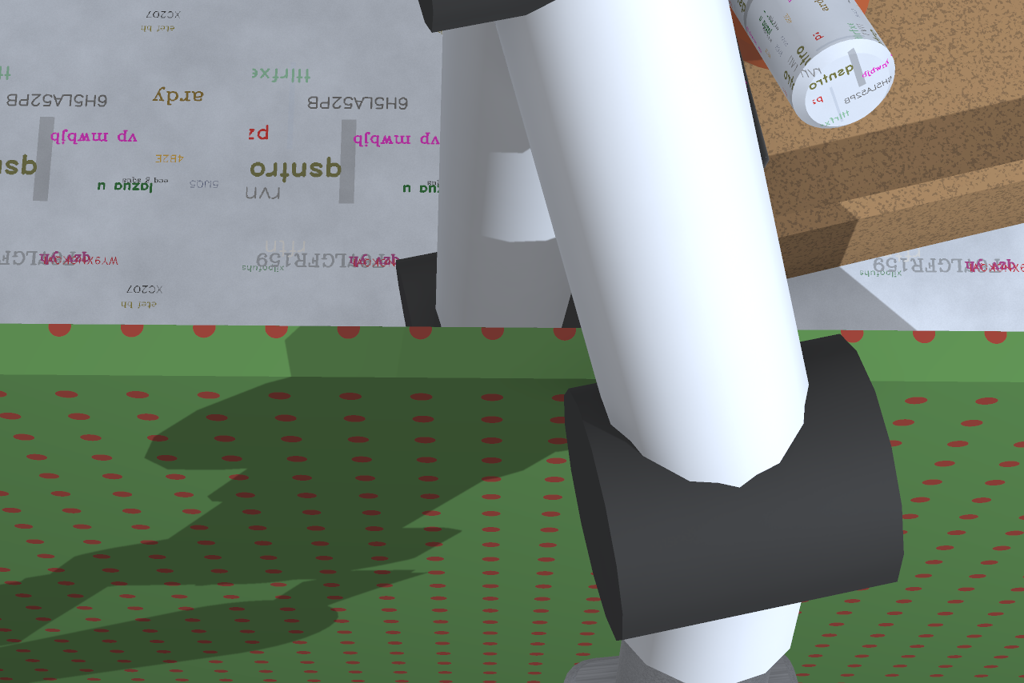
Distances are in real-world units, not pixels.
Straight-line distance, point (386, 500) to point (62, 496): 0.14 m.
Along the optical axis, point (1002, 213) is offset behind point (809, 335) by 0.56 m.
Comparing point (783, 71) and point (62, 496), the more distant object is point (783, 71).
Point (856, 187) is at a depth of 1.39 m.
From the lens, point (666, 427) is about 0.70 m away.
